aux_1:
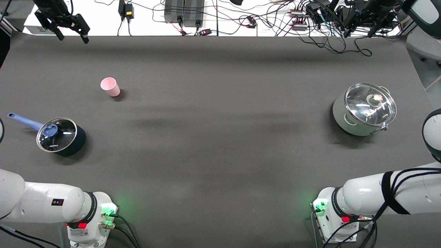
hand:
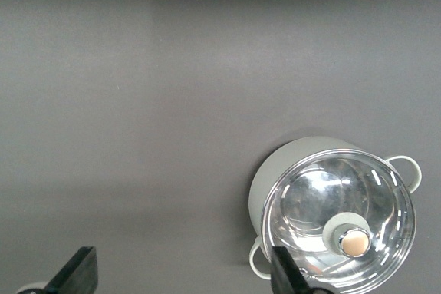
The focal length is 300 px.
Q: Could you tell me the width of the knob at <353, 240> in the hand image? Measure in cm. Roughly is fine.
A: 4 cm
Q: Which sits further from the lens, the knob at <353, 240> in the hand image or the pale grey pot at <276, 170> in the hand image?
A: the pale grey pot
